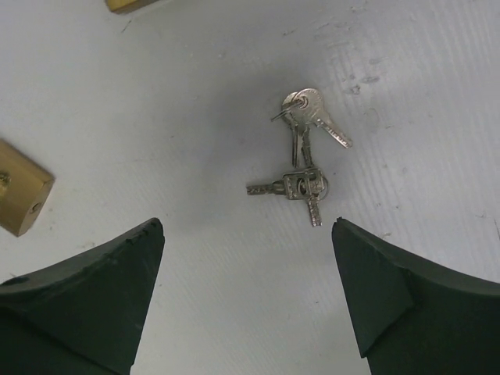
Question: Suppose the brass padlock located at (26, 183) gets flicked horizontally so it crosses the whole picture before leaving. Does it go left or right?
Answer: right

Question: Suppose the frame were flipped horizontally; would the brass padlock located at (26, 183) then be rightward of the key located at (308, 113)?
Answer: yes

